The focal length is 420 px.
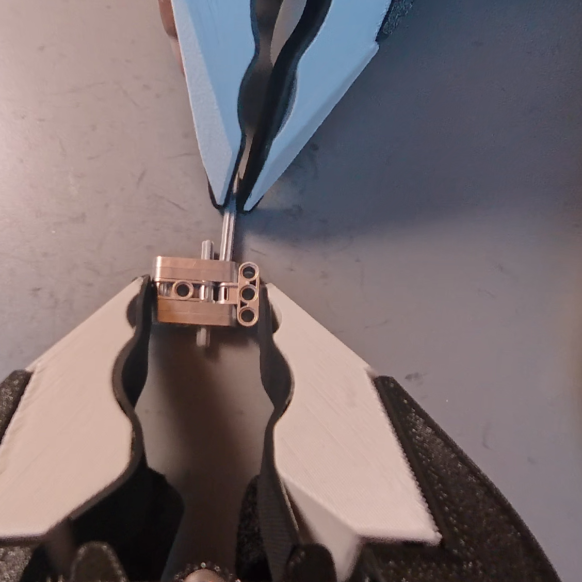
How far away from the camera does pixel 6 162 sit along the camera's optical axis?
145 millimetres

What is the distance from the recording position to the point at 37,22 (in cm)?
16.5

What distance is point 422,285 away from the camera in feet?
0.581

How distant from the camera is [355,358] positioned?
0.103 meters

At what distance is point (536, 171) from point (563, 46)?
0.220 feet

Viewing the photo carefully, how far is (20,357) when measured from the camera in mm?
128

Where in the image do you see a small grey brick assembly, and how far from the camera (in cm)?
(205, 293), 14.5 cm

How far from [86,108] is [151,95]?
0.088 ft

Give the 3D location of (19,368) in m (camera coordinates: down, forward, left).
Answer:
(0.027, 0.126, 0.094)

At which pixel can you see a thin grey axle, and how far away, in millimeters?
(228, 229), 159 millimeters

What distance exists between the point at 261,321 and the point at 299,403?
0.048m

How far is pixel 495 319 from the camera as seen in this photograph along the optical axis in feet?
0.593

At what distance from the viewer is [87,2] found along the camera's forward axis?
0.569 feet

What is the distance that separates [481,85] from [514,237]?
0.071m

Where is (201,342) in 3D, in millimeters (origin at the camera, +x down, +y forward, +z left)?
(19, 143, 33)

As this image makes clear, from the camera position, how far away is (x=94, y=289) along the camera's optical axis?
0.465 ft
